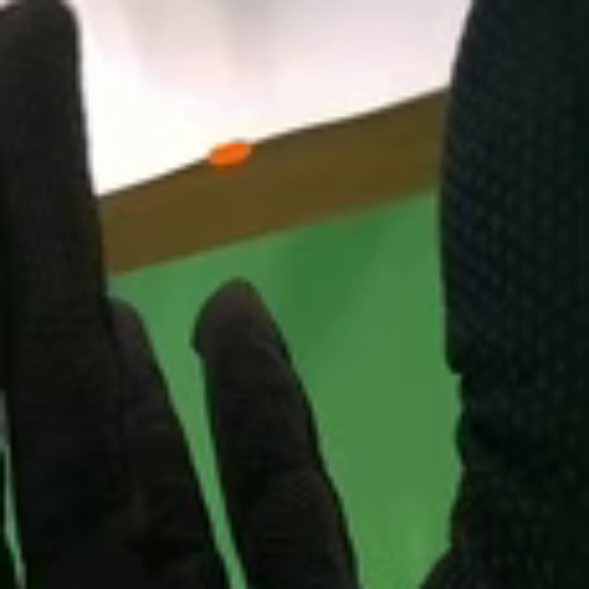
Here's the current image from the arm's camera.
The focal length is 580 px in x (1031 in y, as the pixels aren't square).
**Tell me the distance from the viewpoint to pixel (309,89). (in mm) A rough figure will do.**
243 mm.

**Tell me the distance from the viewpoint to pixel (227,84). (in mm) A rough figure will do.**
232 mm.

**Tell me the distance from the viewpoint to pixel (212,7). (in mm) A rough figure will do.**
202 mm.

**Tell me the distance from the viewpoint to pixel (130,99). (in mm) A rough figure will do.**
227 mm.

